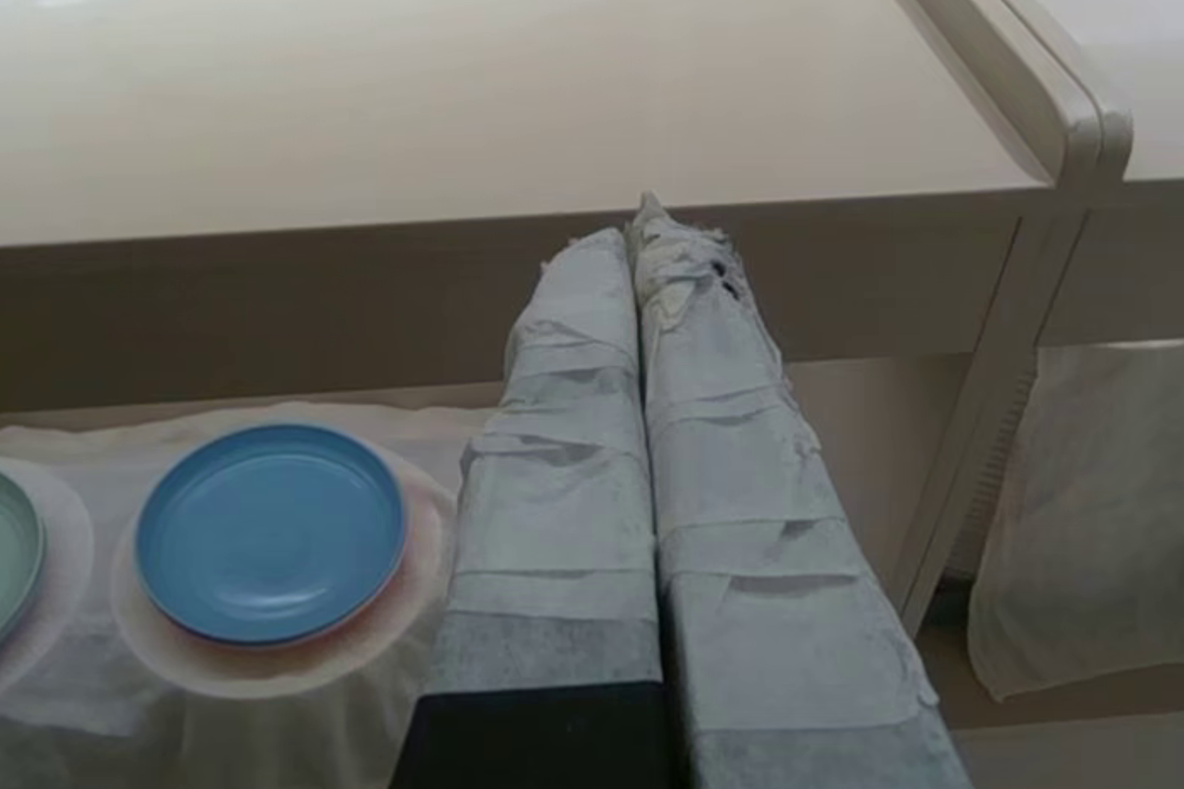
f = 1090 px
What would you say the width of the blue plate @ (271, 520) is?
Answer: Approximately 0.193 metres.
